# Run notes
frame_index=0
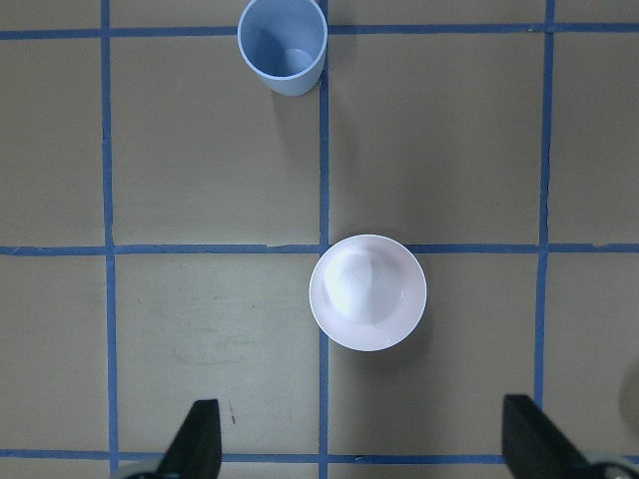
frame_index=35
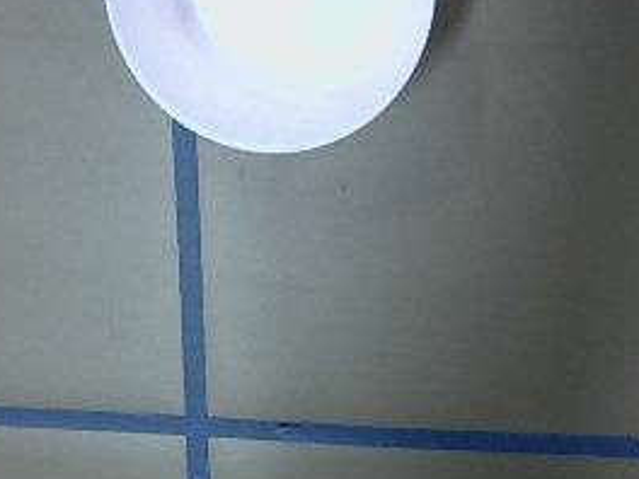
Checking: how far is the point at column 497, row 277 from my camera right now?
48.1 cm
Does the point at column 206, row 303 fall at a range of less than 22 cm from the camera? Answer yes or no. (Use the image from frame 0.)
no
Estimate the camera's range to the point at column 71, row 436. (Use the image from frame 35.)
53.5 cm
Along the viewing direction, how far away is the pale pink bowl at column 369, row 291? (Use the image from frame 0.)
51.9 cm
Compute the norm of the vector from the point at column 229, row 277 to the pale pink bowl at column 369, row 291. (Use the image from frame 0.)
15.8 cm
